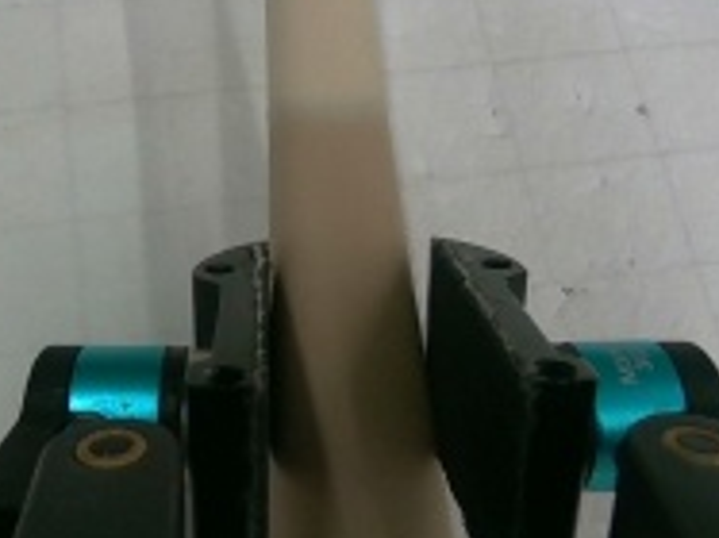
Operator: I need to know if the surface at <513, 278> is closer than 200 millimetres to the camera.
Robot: Yes.
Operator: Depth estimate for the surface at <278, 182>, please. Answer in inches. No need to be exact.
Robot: 4 inches.
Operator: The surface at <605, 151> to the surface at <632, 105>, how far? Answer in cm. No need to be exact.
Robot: 1 centimetre.
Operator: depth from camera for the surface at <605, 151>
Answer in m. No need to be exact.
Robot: 0.14 metres.
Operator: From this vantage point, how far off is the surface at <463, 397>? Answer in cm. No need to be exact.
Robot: 9 centimetres.
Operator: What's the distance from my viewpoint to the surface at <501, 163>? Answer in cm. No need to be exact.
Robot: 14 centimetres.
